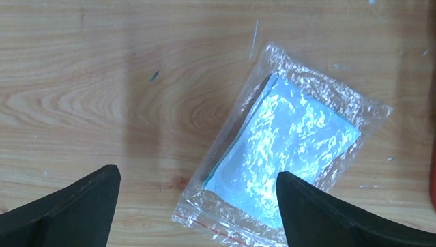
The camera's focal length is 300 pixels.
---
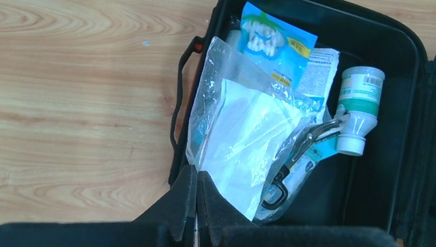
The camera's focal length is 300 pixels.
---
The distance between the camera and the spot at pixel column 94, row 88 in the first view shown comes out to 18.2 cm.
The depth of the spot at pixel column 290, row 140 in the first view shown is 19.5 cm.
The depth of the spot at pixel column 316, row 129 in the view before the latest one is 19.3 cm.
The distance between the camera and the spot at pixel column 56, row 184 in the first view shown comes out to 19.6 cm.
